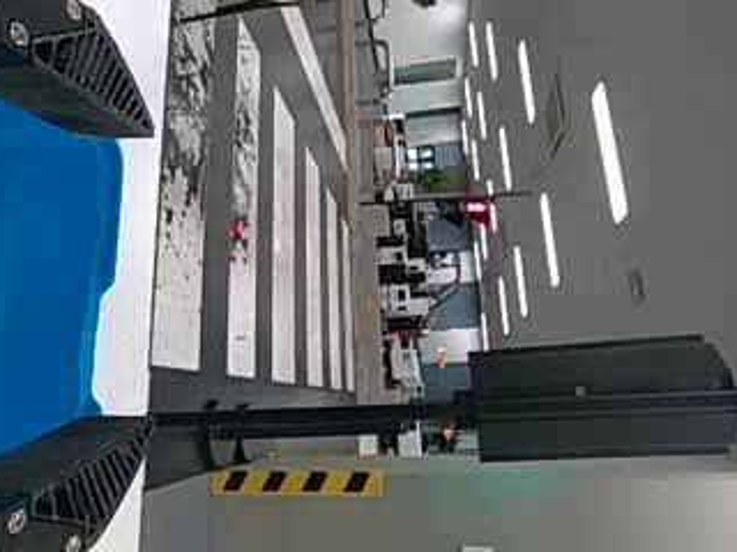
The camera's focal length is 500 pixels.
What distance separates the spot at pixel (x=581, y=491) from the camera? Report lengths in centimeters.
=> Looks like 201.1 centimeters.
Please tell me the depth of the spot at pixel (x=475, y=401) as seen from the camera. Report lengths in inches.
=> That's 59.1 inches.
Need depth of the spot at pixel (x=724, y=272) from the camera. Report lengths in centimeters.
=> 282.3 centimeters or so.
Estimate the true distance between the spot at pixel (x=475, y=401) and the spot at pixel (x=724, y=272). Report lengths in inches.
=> About 83.2 inches apart.
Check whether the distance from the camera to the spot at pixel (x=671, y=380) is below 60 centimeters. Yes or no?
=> No.
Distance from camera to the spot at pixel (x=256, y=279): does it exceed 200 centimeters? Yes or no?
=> Yes.
